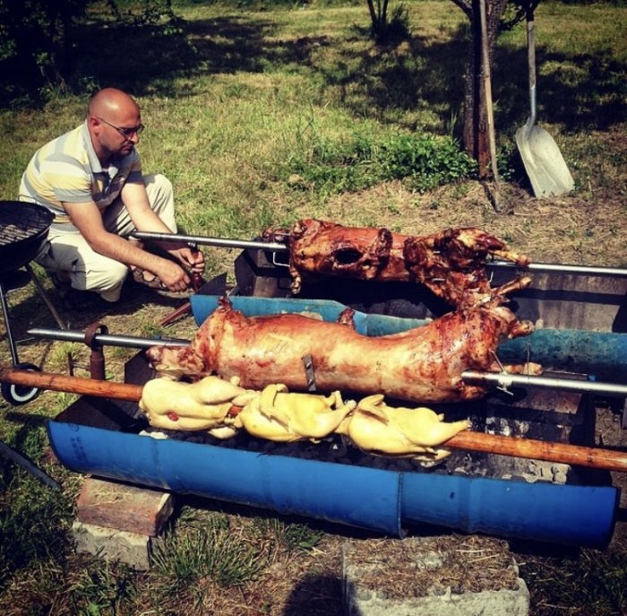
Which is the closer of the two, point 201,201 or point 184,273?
point 184,273

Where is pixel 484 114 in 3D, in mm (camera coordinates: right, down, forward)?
(2016, -2286, 6941)

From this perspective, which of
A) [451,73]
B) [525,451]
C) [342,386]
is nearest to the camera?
[525,451]

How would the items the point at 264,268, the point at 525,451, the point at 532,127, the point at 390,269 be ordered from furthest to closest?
1. the point at 532,127
2. the point at 264,268
3. the point at 390,269
4. the point at 525,451

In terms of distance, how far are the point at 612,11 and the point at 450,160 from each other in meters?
10.6

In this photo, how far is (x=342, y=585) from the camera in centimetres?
300

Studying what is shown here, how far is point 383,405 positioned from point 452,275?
121cm

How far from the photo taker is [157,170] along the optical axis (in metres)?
8.46

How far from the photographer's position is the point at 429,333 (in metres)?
3.24

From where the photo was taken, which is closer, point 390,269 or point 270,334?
point 270,334

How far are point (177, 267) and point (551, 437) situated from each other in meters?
3.11

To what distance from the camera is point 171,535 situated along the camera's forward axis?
3.48 m

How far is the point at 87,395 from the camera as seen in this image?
357cm

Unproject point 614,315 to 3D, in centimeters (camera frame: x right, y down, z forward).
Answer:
(210, 5, 409)

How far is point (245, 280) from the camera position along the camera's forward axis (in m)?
4.86

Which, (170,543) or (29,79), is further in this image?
(29,79)

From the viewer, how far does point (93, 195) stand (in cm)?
534

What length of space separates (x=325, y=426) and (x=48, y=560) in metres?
1.86

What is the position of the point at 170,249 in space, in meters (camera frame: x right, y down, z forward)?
(-1.40, -0.57, 5.76)

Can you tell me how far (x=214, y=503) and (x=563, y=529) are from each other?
2.07 meters

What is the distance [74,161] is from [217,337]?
2617mm

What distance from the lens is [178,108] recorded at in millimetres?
10977

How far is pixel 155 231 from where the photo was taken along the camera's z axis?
17.7ft
